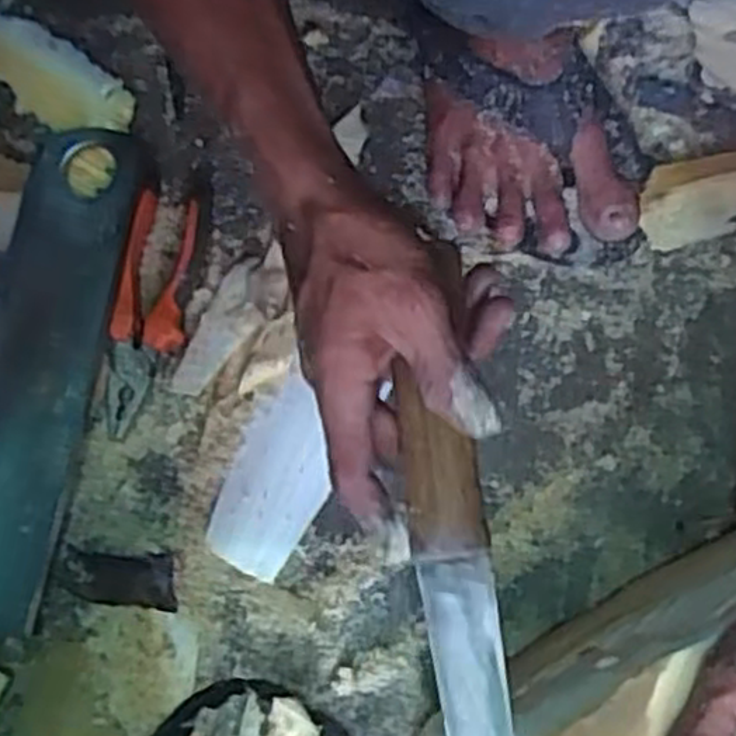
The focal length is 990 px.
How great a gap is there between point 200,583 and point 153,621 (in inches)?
1.30

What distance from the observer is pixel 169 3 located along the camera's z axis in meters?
0.418

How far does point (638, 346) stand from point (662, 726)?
24.7 cm

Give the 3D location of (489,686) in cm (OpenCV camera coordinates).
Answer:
(4.9, 13.0, 39.8)

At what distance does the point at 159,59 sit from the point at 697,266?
36.3cm

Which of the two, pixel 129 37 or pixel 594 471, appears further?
pixel 129 37

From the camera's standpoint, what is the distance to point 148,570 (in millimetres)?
519

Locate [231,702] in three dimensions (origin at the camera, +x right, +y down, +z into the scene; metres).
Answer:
(-0.077, 0.188, 0.548)

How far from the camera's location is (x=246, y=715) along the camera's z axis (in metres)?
0.543

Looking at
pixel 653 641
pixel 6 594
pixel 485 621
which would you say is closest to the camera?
pixel 485 621

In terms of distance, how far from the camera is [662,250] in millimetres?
598

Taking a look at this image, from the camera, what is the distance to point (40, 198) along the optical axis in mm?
607

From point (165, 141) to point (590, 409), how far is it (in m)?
0.313

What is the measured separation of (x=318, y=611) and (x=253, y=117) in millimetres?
284

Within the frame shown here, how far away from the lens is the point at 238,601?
1.854 feet

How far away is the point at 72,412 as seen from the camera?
575 millimetres

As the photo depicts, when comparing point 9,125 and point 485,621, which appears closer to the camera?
point 485,621

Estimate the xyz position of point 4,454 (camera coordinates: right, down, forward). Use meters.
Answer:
(-0.211, 0.050, 0.571)

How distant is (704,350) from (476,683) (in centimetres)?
28.7

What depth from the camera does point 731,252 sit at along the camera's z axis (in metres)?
0.606

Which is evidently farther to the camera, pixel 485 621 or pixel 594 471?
pixel 594 471

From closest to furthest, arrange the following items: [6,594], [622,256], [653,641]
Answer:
[653,641] < [6,594] < [622,256]

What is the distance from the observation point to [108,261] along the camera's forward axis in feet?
1.949
